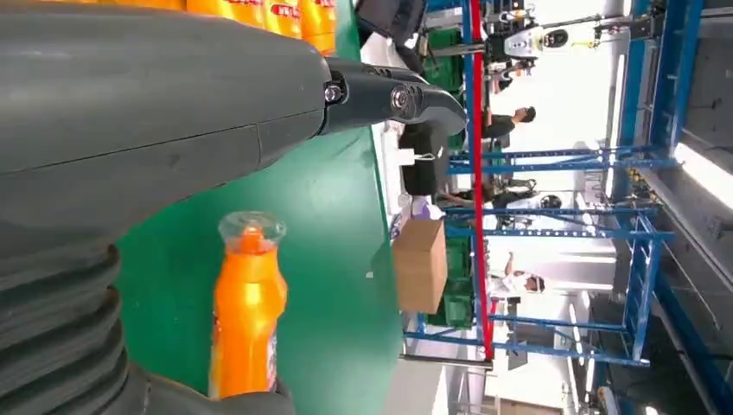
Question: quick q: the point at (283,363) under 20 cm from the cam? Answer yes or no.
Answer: no

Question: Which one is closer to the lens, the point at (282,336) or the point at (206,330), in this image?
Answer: the point at (206,330)

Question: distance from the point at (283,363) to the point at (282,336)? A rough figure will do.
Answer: 4 cm

